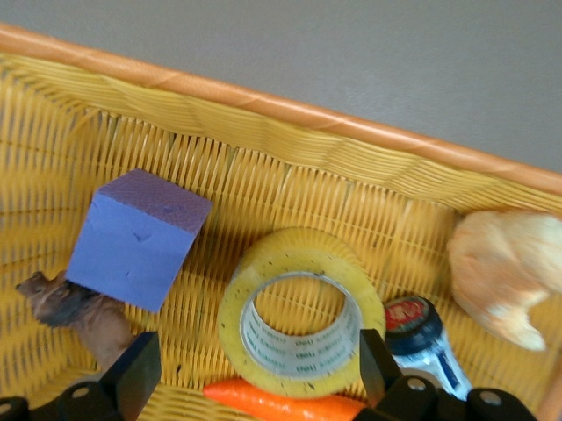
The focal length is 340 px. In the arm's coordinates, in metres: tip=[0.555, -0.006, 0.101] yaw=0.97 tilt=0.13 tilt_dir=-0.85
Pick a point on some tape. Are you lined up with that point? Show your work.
Tape: at (302, 311)
Where the gripper would land: (267, 285)
Offset right in the image: about 0.023 m
Offset up in the image: about -0.048 m
Image right, in the arm's axes = (cos(yaw), sin(yaw)) = (cos(0.97), sin(0.97)) = (0.565, 0.825)
Image up, in the arm's axes = (-sin(yaw), cos(yaw)) = (-0.825, 0.565)
Move = offset right * image right + offset up * image up = 0.023 * (0.565, 0.825) + (-0.048) * (-0.825, 0.565) = (0.053, -0.008) m
New position = tip + move = (0.555, -0.006) + (0.053, -0.008) = (0.608, -0.014) m
Length of the move = sqrt(0.053^2 + (-0.008)^2) = 0.054 m
Lined up (within 0.02 m)? 0.054 >= 0.02, so no
